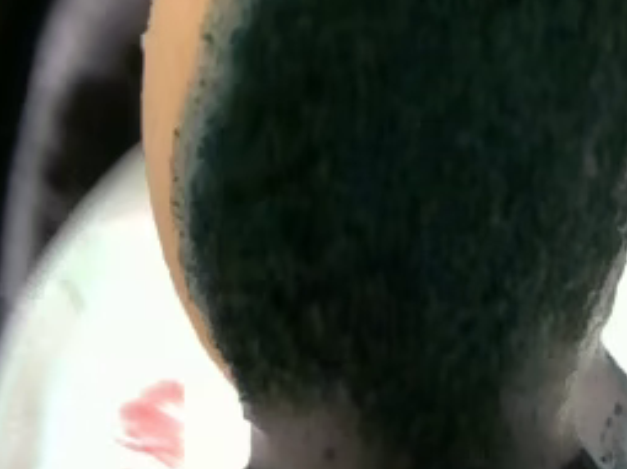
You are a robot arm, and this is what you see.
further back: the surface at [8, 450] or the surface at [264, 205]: the surface at [8, 450]
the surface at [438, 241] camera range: 6 centimeters
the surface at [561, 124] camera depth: 6 centimeters
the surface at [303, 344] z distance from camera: 7 centimeters
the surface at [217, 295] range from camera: 7 centimeters
